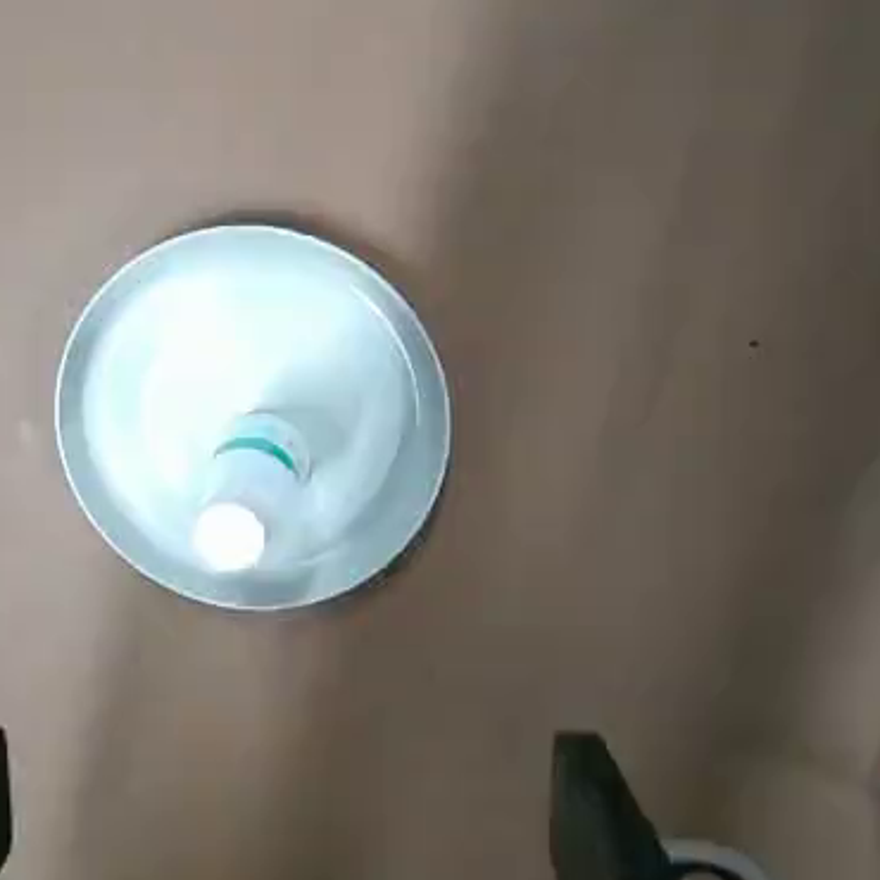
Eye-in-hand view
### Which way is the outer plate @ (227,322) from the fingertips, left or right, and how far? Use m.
For the outer plate @ (227,322): 0.047 m left.

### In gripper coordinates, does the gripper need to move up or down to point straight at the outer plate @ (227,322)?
Shift up.

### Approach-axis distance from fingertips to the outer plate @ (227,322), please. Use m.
About 0.285 m, forward only.

